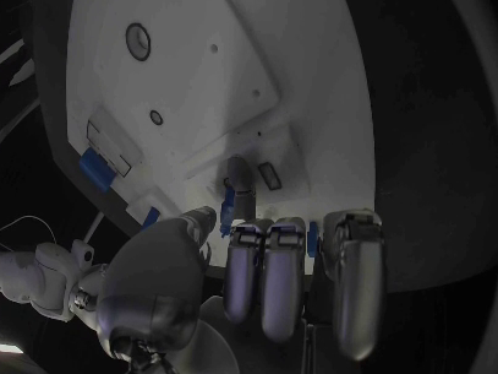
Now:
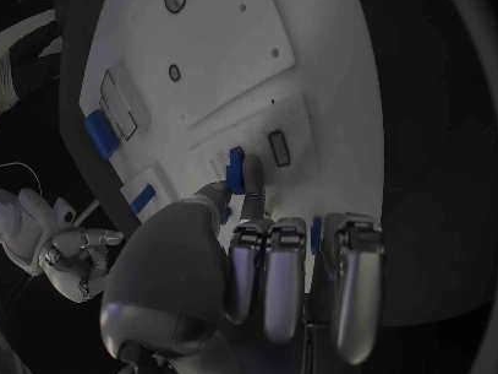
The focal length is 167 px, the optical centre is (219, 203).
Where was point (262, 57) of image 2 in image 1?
[242, 97]
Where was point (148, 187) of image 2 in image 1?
[153, 209]
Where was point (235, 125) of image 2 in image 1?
[225, 160]
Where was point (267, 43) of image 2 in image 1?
[246, 84]
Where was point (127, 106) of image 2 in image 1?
[117, 149]
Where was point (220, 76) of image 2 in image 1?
[203, 119]
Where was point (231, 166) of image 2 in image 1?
[227, 197]
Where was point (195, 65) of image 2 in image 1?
[175, 110]
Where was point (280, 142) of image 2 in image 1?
[270, 172]
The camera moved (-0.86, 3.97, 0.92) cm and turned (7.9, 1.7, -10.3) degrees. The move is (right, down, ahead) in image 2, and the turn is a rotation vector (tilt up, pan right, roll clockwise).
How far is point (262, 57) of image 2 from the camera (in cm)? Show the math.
Same point in image 1: (242, 97)
Lens distortion: too large to triangulate
Depth by eye ≈ 8.7 cm
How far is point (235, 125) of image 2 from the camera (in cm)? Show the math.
Same point in image 1: (225, 160)
Lens distortion: too large to triangulate
Depth by eye ≈ 12.4 cm
